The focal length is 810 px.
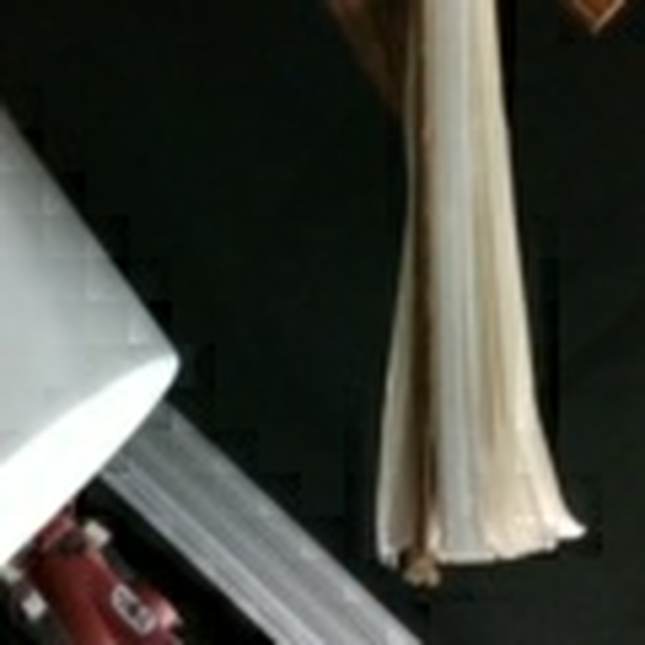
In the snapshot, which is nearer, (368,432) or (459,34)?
(459,34)

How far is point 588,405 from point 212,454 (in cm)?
25.3

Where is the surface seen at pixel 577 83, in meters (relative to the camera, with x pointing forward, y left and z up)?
(0.480, -0.134, 0.155)

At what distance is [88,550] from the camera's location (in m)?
1.700

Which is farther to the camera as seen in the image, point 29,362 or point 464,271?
point 29,362

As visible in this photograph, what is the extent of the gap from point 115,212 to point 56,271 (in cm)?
45.8

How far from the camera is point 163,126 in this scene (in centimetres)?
59.5

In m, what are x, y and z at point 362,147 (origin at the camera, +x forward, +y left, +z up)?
(0.545, -0.010, 0.134)

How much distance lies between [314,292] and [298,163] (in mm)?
93

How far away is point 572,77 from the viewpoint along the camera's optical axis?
0.480 meters

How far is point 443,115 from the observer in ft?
0.352

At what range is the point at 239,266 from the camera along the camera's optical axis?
61.2 cm

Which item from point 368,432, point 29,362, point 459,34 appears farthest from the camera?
point 368,432

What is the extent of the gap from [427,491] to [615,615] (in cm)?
55.0

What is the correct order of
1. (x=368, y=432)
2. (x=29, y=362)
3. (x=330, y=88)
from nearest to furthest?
(x=29, y=362)
(x=330, y=88)
(x=368, y=432)

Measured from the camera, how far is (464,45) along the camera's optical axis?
4.21 inches

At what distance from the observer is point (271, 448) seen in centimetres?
65.6

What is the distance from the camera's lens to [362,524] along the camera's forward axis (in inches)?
25.61

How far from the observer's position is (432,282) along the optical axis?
111 millimetres

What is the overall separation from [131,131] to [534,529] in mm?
555

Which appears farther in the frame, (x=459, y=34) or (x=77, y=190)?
(x=77, y=190)

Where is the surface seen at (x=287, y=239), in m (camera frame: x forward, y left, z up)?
(0.590, 0.044, 0.079)

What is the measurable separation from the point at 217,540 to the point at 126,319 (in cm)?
25.6
